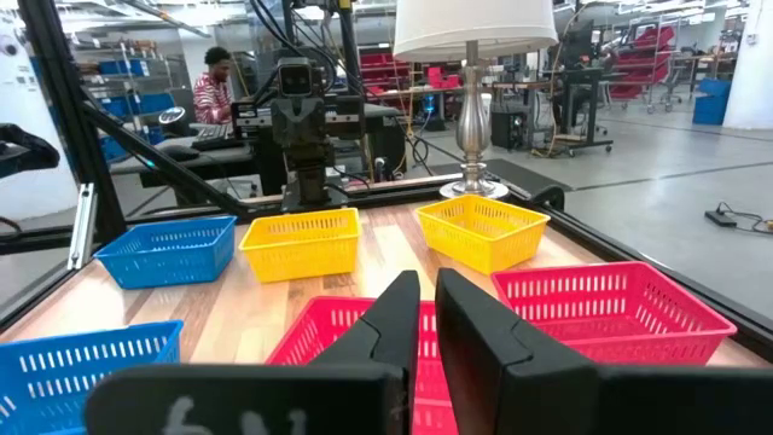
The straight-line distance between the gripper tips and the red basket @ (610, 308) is 346 mm.
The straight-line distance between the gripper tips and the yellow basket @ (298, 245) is 411 mm.
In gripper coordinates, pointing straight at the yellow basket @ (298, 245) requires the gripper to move down.
